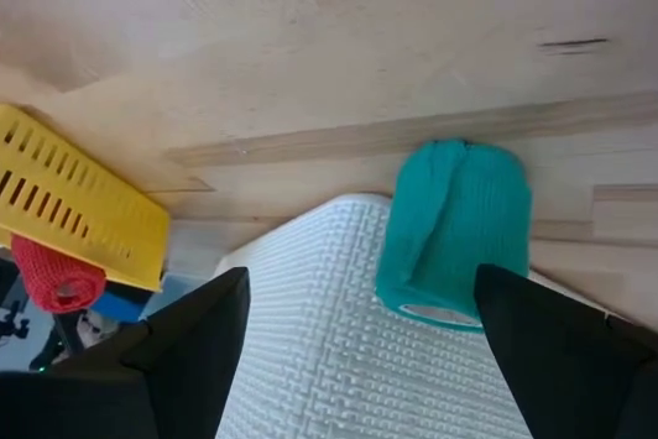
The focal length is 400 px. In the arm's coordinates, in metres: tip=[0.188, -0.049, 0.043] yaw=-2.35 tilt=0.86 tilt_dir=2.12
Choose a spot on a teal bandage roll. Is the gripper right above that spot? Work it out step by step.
Teal bandage roll: pixel (454, 229)
Where the gripper would land: (413, 121)
Error right in the image ≈ 0.020 m
Error up in the image ≈ -0.006 m
Image right, in the arm's axes = (cos(yaw), sin(yaw)) = (cos(-2.35), sin(-2.35)) = (-0.703, -0.711)
Image up, in the arm's axes = (-sin(yaw), cos(yaw)) = (0.711, -0.703)
Move = error right × image right + error up × image up = 0.020 × (-0.703, -0.711) + (-0.006) × (0.711, -0.703) = (-0.018, -0.010) m
Target = tip + move = (0.188, -0.049) + (-0.018, -0.010) = (0.170, -0.059) m
Distance to move = √((-0.018)² + (-0.010)²) = 0.021 m
Lined up (within 0.02 m)? 0.021 ≥ 0.02, so no
